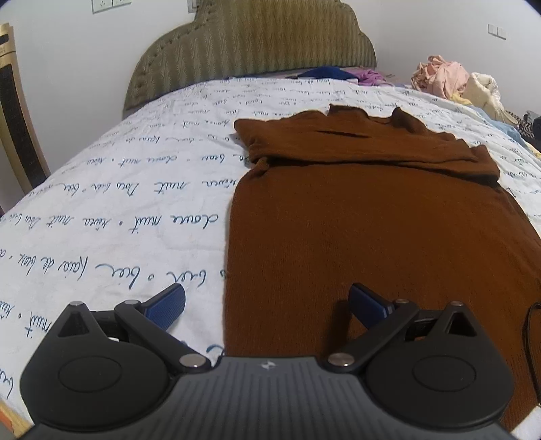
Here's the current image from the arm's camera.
**If I'm looking through this camera, how far away is the padded olive headboard @ (250, 44)?**
Around 1074mm.

**Pixel (287, 268) and pixel (130, 317): which of them is farther from the lens?**
Pixel (287, 268).

**Range to pixel (472, 183)?**
Around 281mm.

